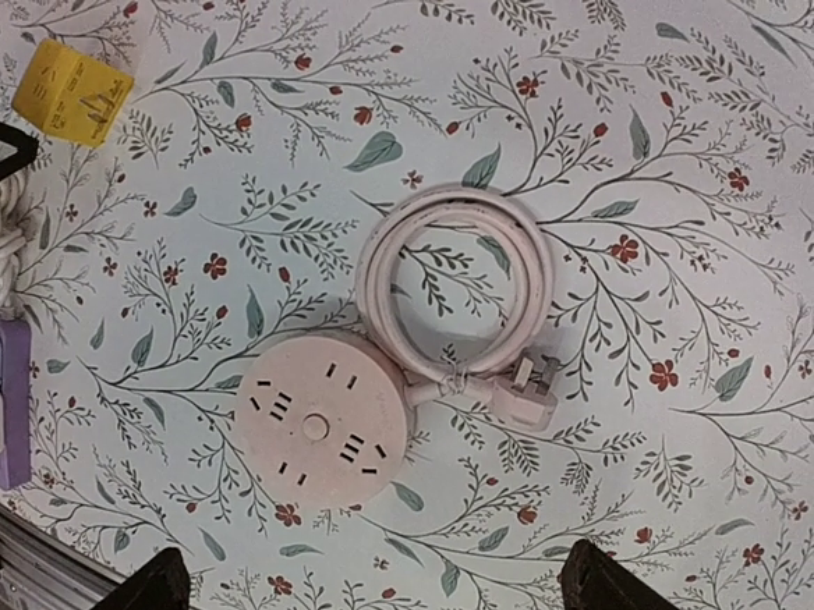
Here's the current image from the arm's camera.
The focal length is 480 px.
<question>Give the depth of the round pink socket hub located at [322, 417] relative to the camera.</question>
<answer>It's about 252 millimeters away.</answer>
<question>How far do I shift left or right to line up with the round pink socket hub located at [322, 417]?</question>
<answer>About 26 millimeters left.</answer>
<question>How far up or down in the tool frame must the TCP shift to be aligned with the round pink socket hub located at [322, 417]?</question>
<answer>Move the gripper 60 millimeters down.</answer>
